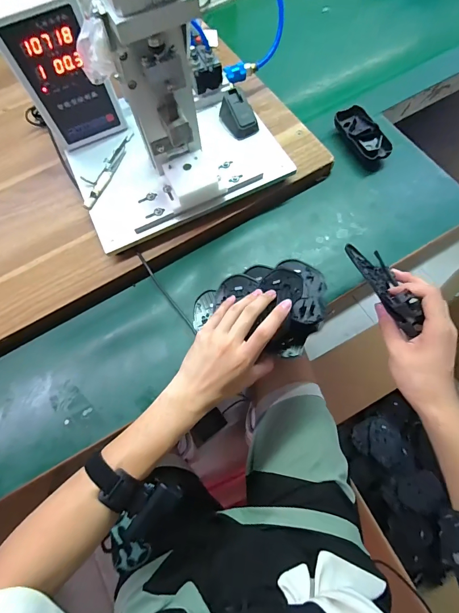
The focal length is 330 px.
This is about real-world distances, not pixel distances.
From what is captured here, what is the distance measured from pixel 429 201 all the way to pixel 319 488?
0.48 m

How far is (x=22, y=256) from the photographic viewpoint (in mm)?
489

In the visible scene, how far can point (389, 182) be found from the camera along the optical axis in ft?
1.76

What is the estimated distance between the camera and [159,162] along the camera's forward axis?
452 millimetres

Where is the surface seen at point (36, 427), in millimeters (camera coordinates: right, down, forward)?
(-251, 157, 430)

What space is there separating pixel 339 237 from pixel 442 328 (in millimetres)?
206

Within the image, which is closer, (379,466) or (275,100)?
(275,100)

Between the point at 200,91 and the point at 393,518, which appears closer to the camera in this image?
the point at 200,91

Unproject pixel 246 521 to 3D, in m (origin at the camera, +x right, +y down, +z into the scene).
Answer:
(0.028, 0.342, 0.525)

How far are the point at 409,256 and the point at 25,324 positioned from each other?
555 mm

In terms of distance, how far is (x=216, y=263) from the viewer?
0.54 metres

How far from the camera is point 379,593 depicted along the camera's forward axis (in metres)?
0.44

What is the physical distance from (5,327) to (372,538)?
2.838ft

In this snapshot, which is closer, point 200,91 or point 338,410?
point 200,91

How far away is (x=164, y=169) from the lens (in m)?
0.45

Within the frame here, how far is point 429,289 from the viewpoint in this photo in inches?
14.14

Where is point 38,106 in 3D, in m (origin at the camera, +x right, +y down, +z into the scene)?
(-0.264, -0.276, 0.456)

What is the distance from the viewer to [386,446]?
0.83 metres

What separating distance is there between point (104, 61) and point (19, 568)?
1.589 ft

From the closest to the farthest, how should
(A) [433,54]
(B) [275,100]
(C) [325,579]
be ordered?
(C) [325,579], (B) [275,100], (A) [433,54]

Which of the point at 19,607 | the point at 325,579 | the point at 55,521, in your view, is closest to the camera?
the point at 19,607

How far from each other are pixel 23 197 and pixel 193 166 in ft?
0.95

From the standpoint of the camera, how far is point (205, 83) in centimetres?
51.4
